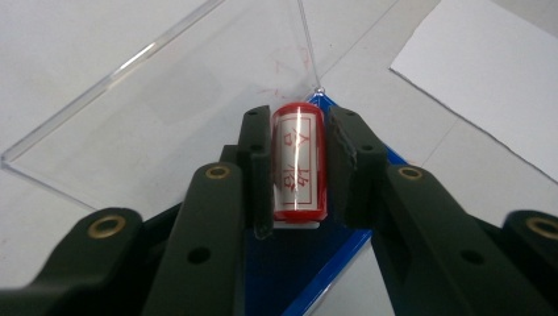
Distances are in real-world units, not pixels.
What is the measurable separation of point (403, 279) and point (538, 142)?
0.19 metres

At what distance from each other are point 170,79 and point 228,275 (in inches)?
7.43

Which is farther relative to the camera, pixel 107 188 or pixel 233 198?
pixel 107 188

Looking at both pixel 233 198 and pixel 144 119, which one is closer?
pixel 233 198

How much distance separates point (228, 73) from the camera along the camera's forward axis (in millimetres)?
209

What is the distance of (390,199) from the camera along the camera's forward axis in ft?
0.25

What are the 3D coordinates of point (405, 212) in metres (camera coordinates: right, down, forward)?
(0.030, 0.013, 0.066)

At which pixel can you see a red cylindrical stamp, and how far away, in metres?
(298, 163), 0.105 metres

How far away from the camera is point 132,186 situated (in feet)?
0.60

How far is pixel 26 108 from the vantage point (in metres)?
0.20

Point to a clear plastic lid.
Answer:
[171,104]

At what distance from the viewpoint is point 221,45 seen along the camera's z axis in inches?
8.50

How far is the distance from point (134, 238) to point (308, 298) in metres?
0.12

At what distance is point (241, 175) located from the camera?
0.08 metres

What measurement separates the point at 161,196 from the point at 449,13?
0.832 feet

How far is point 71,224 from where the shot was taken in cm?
17.7

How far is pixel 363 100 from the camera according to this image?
0.20 metres

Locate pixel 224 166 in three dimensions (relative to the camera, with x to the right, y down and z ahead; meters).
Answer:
(-0.015, 0.003, 0.083)

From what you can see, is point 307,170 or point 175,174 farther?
point 175,174
